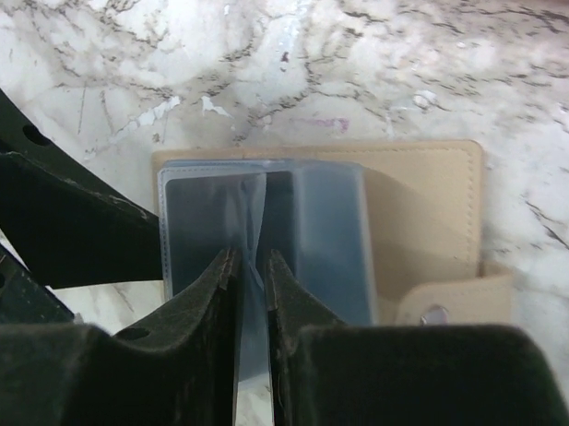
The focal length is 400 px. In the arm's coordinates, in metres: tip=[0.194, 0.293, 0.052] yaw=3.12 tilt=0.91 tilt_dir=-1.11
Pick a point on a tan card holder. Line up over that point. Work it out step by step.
Tan card holder: at (436, 288)
Where the gripper would land: (254, 257)
Gap right in the image ≈ 0.062 m
Gap up in the image ≈ -0.007 m
Image right, in the arm's axes = (cos(yaw), sin(yaw)) = (cos(3.12), sin(3.12)) = (-1.000, 0.022)
Image up, in the arm's axes = (-sin(yaw), cos(yaw)) = (-0.022, -1.000)
Move = gap right × image right + gap up × image up = 0.062 × (-1.000, 0.022) + (-0.007) × (-0.022, -1.000) = (-0.062, 0.008) m
Goal = tip + move = (0.194, 0.293) + (-0.062, 0.008) = (0.132, 0.301) m
Distance to move = √((-0.062)² + 0.008²) = 0.063 m
Lined up before moving (within 0.02 m)? 0.063 ≥ 0.02, so no
